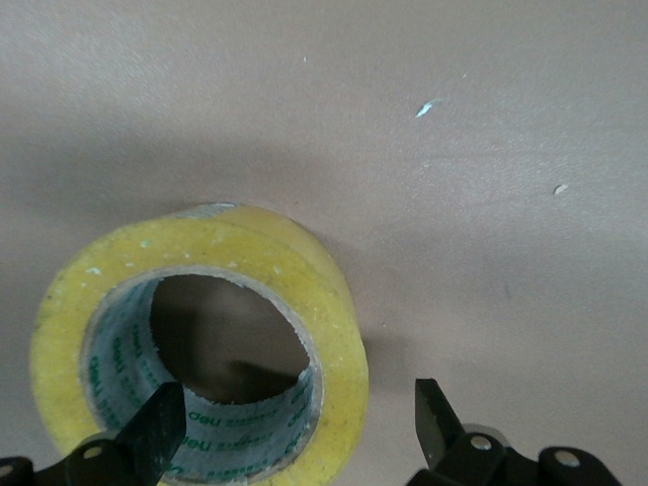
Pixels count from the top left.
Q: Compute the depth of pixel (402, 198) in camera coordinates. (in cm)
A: about 16.0 centimeters
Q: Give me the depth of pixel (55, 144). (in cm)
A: about 15.8 centimeters
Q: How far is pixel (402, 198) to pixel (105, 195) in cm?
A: about 12.3 centimeters
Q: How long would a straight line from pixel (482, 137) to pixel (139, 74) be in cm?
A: about 13.8 centimeters
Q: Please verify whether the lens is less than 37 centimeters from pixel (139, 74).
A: yes
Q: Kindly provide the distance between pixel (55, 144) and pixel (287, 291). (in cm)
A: about 12.0 centimeters
